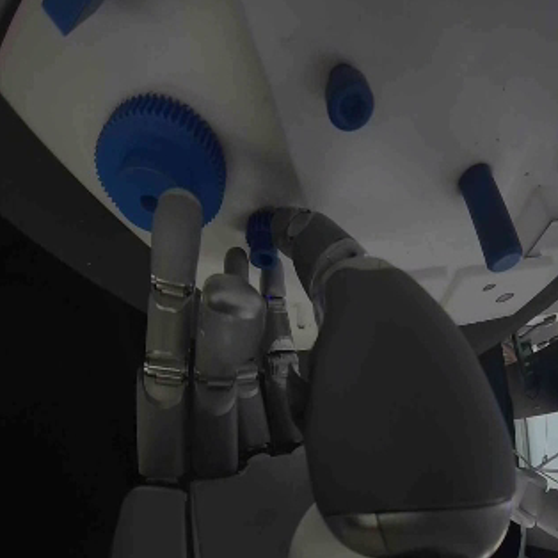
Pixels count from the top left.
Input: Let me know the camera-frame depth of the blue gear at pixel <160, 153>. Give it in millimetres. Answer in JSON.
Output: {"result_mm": 84}
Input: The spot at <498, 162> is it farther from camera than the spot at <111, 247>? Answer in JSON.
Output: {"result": false}
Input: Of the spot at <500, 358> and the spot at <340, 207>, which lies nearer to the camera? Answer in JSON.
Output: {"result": "spot at <340, 207>"}
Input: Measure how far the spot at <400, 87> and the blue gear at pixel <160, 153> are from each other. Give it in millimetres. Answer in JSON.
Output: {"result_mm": 87}
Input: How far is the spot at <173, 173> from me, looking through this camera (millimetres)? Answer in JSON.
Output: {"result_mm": 88}
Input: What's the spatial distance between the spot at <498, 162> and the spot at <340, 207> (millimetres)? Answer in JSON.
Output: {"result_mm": 78}
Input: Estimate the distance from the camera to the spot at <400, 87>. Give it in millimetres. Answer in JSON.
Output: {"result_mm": 63}
